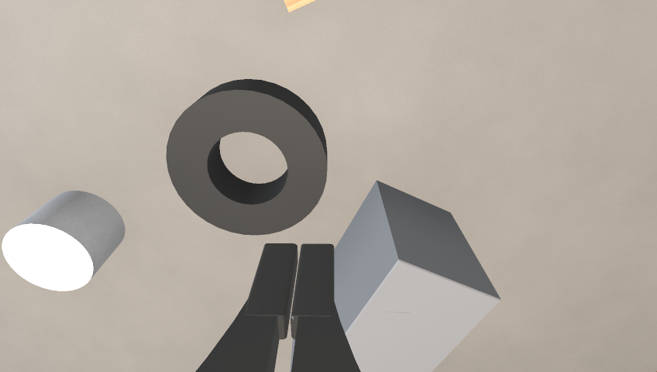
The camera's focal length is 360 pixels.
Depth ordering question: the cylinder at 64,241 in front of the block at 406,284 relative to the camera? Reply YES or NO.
NO
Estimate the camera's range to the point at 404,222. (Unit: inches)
5.6
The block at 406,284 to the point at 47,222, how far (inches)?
5.7
